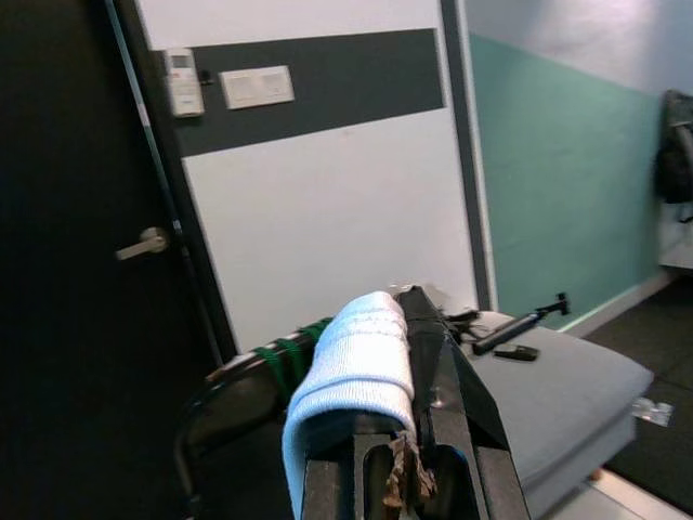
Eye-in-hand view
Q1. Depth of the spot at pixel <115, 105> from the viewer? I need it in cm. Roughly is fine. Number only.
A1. 93

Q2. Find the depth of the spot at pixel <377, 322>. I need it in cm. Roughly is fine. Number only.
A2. 9

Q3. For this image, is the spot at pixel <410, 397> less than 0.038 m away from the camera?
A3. no

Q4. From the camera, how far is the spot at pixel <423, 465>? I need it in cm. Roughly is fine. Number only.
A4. 6

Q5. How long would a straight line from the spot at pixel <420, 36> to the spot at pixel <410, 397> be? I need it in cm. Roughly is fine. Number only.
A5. 123

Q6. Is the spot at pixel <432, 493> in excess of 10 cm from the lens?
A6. no

